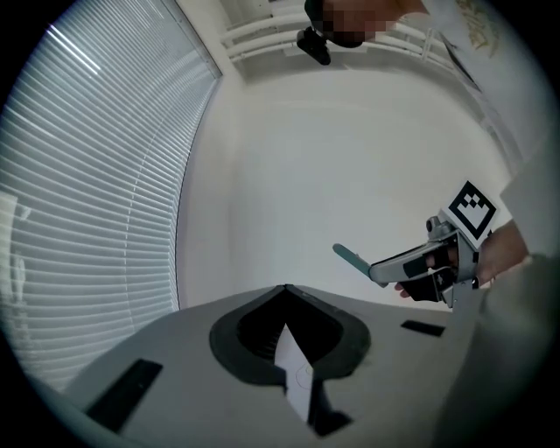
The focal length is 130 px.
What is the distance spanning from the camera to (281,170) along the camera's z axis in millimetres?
664

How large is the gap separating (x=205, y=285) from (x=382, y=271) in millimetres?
555

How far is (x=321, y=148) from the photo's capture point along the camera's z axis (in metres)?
0.633

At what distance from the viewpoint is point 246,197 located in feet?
2.241

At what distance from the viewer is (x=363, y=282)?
46.8 centimetres

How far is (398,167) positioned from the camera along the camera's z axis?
512 mm

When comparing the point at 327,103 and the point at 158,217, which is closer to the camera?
the point at 158,217

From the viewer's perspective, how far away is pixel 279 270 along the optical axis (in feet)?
1.851

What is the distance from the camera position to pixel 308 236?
22.21 inches

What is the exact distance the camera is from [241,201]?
0.687 meters

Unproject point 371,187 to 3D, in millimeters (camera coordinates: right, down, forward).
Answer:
(420, -167, 533)

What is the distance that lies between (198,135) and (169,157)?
20.9cm

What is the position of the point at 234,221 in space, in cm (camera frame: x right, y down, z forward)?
(-24.1, -0.9, 66.9)

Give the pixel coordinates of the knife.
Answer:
(353, 258)

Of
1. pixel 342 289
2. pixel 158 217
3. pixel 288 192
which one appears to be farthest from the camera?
pixel 288 192

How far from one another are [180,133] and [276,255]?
683mm

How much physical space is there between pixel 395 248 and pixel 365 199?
25.6 cm

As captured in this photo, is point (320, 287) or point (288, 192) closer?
point (320, 287)
